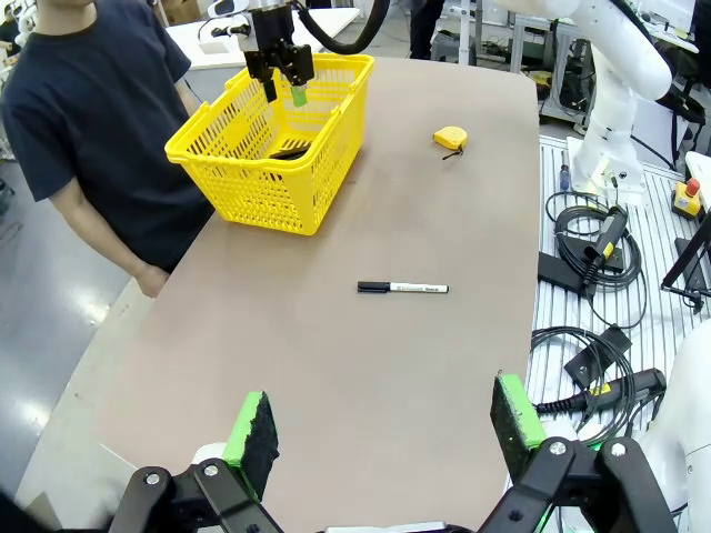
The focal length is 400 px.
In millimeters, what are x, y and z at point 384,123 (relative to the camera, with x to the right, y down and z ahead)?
(72, -331, 869)

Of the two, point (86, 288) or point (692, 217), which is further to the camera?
point (86, 288)

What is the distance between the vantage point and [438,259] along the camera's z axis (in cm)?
63.1

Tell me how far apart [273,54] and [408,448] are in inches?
23.25

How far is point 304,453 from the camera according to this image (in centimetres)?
47.0

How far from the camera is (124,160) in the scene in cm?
73.6

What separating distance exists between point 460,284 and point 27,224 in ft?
10.46

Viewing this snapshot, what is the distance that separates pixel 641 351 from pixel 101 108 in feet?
3.80

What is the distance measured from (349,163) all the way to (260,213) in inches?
8.14

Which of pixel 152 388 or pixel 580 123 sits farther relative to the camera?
pixel 580 123

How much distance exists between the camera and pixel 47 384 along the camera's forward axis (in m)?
1.52

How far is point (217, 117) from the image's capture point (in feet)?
2.17

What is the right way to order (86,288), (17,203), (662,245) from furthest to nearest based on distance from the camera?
1. (17,203)
2. (86,288)
3. (662,245)

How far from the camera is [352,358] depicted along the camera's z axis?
545mm

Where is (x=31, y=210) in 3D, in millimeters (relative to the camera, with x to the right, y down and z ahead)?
(-2547, -471, 2437)

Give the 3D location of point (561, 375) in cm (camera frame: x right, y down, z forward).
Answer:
(37.1, 18.9, 63.3)

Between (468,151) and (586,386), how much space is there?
0.52m

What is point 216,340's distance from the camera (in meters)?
0.58

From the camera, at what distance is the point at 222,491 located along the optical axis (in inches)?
3.38

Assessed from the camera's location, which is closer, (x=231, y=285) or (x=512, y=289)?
(x=512, y=289)

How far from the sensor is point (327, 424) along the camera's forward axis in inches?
19.33

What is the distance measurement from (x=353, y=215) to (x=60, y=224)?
2.59 m

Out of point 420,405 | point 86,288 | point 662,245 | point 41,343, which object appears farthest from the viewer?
point 86,288
